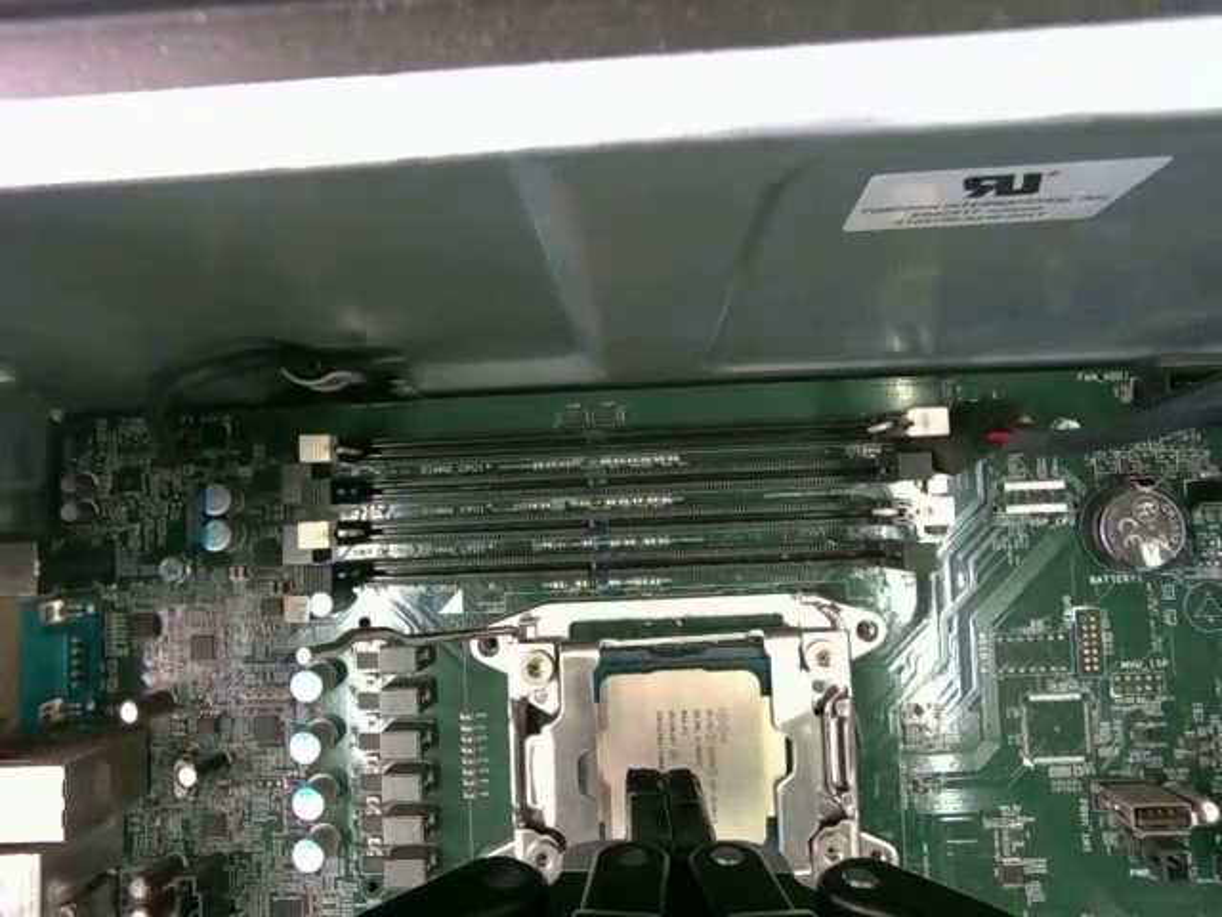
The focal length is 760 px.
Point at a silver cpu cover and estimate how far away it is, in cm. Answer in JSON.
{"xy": [728, 688], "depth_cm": 17.9}
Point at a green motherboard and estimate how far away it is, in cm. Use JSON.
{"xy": [1041, 669], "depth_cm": 18.5}
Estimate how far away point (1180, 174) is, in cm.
8.0
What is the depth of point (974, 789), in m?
0.184
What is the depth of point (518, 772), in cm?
18.2
